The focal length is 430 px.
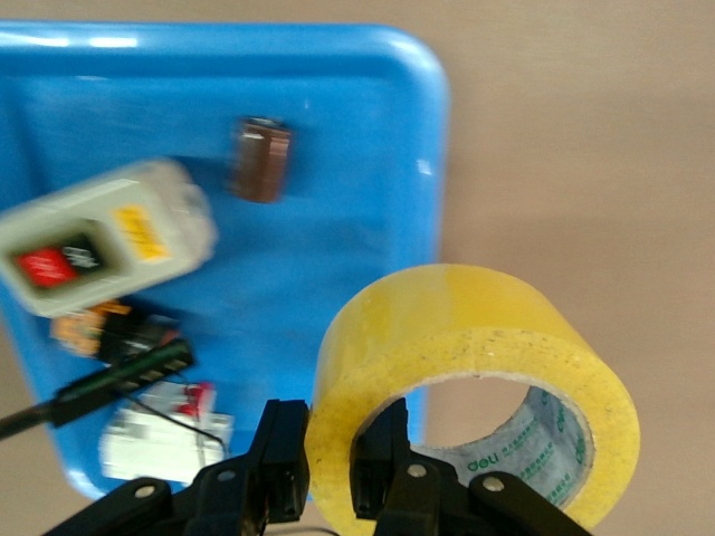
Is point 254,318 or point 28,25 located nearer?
point 28,25

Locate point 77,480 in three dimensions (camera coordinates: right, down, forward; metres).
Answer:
(-0.212, 0.155, 0.320)

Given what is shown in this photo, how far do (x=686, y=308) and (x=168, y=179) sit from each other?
14.31 inches

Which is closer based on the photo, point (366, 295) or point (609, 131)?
point (366, 295)

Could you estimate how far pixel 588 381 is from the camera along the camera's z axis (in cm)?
11.5

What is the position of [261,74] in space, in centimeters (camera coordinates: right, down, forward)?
(-5.4, -10.8, 23.5)

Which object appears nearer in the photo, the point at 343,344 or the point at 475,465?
the point at 343,344

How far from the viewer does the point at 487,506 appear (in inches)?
3.60

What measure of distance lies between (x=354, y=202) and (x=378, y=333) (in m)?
0.16

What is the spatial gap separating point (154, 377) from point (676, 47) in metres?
0.35

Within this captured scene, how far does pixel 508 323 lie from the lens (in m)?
0.11

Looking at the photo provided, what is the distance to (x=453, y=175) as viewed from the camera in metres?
0.27

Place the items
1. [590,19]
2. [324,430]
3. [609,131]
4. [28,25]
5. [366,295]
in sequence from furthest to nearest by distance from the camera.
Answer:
[609,131] → [590,19] → [28,25] → [366,295] → [324,430]

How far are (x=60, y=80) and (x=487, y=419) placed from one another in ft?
1.22

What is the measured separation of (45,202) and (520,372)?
0.23m

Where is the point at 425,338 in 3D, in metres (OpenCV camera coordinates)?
(0.016, 0.017, 0.111)

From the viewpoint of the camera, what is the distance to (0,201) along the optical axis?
0.24 meters

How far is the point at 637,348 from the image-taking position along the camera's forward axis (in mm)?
333

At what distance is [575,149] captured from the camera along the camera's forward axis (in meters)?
0.26

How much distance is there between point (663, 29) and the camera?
0.24 meters

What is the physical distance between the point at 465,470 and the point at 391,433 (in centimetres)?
7.2

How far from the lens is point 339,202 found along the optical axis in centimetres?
27.1

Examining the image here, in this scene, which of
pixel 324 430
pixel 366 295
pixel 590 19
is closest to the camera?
pixel 324 430
